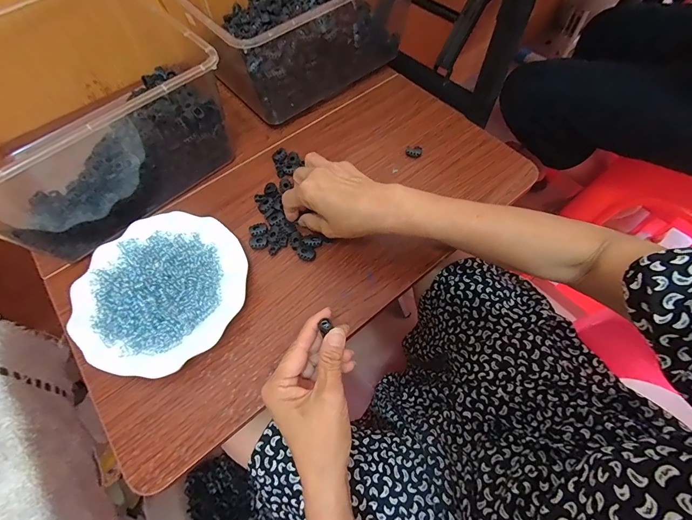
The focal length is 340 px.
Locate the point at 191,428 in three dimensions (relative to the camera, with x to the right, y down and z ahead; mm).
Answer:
(-149, 162, 324)

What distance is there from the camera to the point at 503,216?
33.4cm

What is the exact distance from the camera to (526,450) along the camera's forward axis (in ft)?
1.264

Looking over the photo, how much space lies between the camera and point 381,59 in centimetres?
53.3

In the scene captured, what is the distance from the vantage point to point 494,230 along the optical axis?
1.091ft

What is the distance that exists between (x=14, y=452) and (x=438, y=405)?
50.4cm

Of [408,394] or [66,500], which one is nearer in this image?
[66,500]

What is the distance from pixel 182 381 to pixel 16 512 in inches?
7.22

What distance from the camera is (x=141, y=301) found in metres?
0.348

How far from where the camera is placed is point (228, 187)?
457mm

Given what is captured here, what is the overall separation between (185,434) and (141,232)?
0.771 feet

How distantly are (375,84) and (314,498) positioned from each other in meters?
0.553

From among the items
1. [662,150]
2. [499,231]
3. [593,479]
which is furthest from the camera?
[662,150]

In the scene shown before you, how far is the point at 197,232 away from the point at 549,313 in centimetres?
46.9

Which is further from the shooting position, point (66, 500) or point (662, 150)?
point (662, 150)

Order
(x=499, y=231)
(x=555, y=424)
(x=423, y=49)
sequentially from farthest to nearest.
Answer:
(x=423, y=49) → (x=555, y=424) → (x=499, y=231)

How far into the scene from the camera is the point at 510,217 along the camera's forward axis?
0.334 meters

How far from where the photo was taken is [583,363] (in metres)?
0.450

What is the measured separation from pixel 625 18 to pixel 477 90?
38.2 centimetres

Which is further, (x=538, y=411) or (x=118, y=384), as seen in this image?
(x=538, y=411)

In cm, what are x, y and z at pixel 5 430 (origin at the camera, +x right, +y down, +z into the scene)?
(-35.0, 17.5, 34.5)

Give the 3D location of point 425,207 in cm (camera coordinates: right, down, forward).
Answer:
(7.8, -5.2, 33.1)

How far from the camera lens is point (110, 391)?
1.103 feet
